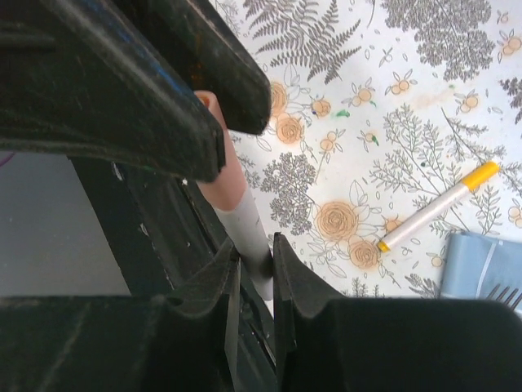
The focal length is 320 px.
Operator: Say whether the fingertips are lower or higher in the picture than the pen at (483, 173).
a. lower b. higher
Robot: a
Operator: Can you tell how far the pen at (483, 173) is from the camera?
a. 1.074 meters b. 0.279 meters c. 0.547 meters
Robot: b
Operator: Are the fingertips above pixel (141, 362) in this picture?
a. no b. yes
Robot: b
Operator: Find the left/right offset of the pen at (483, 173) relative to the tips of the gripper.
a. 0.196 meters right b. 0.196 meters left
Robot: a
